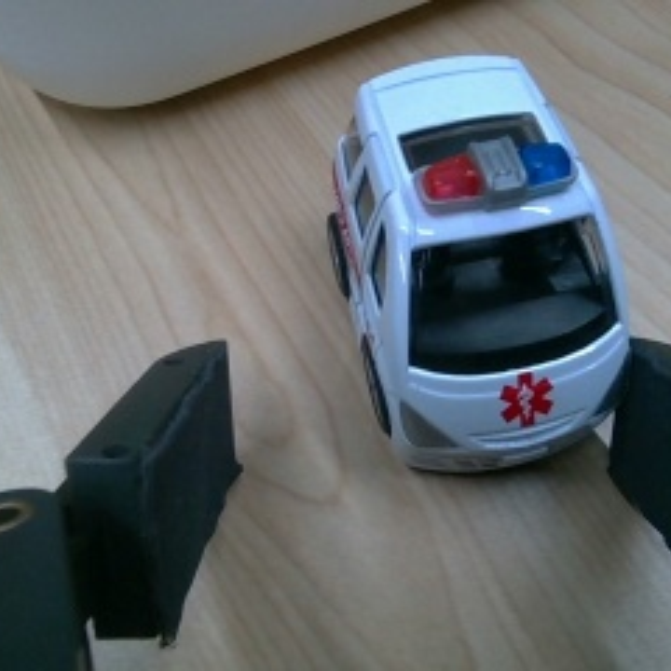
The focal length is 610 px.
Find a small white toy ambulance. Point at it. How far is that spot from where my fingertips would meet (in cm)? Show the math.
Where the fingertips would meet: at (418, 371), depth ≈ 11.2 cm
Small white toy ambulance: at (468, 227), depth ≈ 7.3 cm
Forward = object depth − fingertip depth = 7.3 − 11.2 = -3.9 cm
Right of the fingertips ≈ 0.3 cm
Down from the fingertips ≈ -1.9 cm
Total distance = √(forward² + right² + down²) = √((-3.9)² + 0.3² + (-1.9)²) = 4.3 cm
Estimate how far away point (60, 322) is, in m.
0.117
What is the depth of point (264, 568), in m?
0.096
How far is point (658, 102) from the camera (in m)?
0.147
